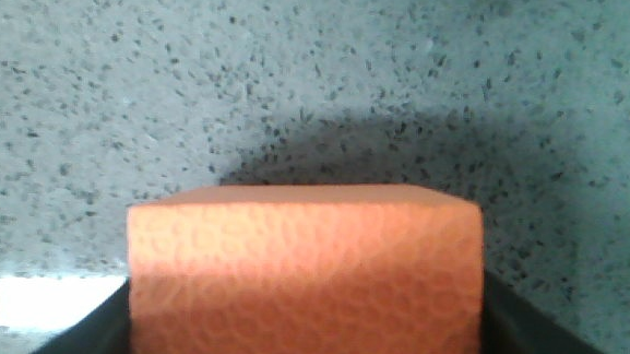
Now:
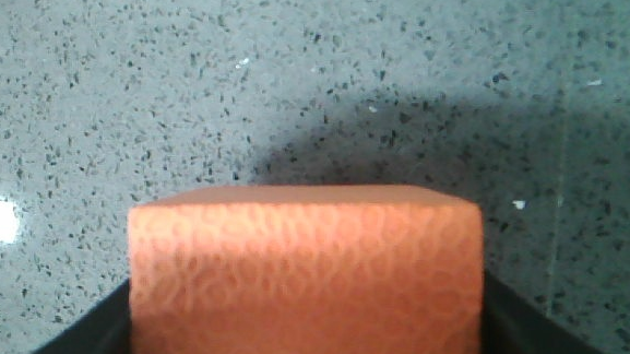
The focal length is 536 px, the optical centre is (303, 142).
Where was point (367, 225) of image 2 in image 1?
moved
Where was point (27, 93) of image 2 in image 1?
out of view
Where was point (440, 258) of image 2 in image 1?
moved
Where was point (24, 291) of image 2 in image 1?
out of view
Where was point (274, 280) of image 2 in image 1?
moved
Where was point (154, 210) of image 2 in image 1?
moved
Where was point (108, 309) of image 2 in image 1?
on the gripper
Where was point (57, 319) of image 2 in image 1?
out of view
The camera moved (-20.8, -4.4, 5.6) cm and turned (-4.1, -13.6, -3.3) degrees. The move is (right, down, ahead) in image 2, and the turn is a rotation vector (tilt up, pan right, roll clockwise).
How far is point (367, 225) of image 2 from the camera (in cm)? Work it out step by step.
Same point in image 1: it moved, so can't triangulate
Depth: about 8.6 cm
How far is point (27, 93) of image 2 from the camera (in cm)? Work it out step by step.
Same point in image 1: out of view, so can't triangulate
Depth: about 19.3 cm
